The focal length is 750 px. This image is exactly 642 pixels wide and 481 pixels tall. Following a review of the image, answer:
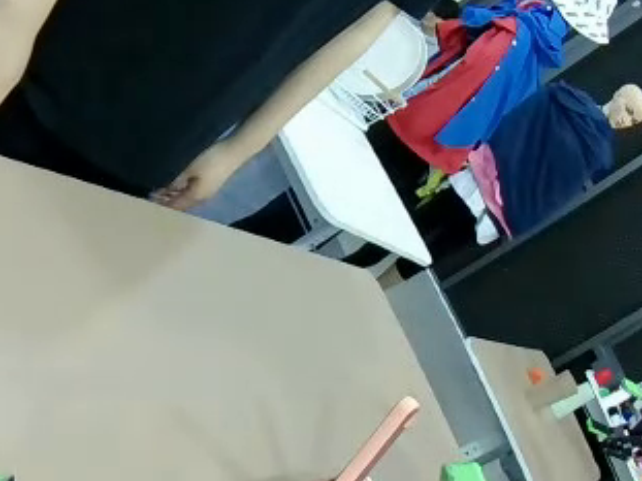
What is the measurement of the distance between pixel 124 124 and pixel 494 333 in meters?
4.307

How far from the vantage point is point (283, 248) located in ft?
3.369

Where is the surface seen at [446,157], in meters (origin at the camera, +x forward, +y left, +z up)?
(2.309, -0.394, 0.257)

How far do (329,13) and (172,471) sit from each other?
1.638ft

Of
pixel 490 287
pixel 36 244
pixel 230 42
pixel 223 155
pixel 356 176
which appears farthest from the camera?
pixel 490 287

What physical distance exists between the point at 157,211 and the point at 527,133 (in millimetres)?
2477

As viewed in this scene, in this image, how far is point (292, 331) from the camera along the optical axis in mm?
909

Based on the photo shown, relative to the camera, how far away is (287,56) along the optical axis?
2.671 ft

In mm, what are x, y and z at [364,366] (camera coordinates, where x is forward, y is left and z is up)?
(1038, -62, -175)

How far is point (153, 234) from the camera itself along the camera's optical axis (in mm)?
768

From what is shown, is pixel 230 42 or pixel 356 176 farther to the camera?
pixel 356 176

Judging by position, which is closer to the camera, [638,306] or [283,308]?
[283,308]

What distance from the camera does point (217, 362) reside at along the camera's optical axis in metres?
0.736

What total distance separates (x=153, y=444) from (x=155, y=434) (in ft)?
0.038

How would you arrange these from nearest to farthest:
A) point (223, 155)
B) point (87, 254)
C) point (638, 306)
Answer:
1. point (87, 254)
2. point (223, 155)
3. point (638, 306)

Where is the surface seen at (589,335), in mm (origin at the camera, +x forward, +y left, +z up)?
(4481, -1691, -570)

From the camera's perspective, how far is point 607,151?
119.98 inches

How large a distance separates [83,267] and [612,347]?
14.133 feet

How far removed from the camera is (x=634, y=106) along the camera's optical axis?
304.9cm

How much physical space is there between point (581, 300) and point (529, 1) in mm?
2634

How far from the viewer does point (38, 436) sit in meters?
0.485

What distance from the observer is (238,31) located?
74.3cm

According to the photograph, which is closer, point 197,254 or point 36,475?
point 36,475
